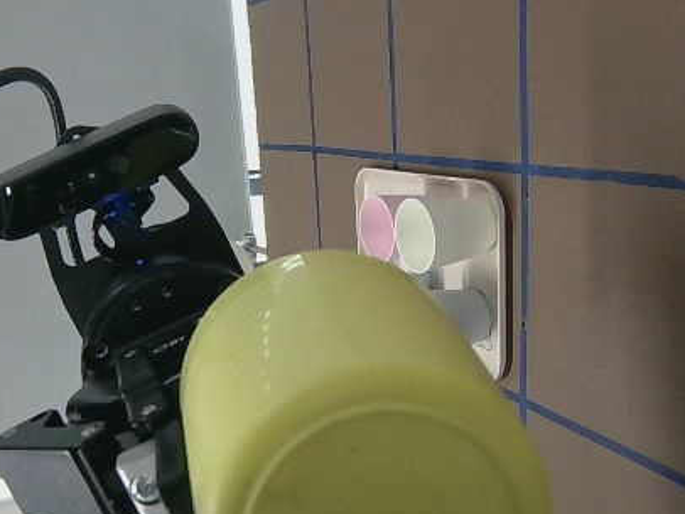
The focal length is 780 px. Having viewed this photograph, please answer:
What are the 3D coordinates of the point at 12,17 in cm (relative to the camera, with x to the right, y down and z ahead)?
(-76.3, -55.5, 179.5)

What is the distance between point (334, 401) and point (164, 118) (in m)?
0.196

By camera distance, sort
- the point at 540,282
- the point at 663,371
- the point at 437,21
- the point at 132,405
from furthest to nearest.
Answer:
the point at 437,21, the point at 540,282, the point at 663,371, the point at 132,405

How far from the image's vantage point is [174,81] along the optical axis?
1.987 metres

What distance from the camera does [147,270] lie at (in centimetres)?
28.6

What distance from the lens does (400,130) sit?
3.140 ft

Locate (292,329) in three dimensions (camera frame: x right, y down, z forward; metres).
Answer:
(-0.011, 0.015, 0.166)

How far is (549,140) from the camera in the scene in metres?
0.730

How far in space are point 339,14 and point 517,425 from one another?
3.193 ft

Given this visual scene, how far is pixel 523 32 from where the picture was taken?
74.3 cm

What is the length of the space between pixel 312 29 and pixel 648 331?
682mm

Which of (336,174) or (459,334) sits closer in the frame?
(459,334)

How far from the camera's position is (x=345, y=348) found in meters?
0.151

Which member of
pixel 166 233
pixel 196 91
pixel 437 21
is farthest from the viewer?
pixel 196 91

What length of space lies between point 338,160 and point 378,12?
227 mm

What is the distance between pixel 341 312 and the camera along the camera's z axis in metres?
0.169

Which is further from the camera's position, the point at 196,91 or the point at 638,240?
the point at 196,91

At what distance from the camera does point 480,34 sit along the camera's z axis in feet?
2.615

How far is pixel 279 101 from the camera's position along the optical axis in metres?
1.281

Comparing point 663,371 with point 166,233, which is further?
point 663,371

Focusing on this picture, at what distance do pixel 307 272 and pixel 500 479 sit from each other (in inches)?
2.89

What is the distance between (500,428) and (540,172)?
2.068ft

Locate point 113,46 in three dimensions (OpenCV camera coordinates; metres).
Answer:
(-0.561, -0.517, 1.914)
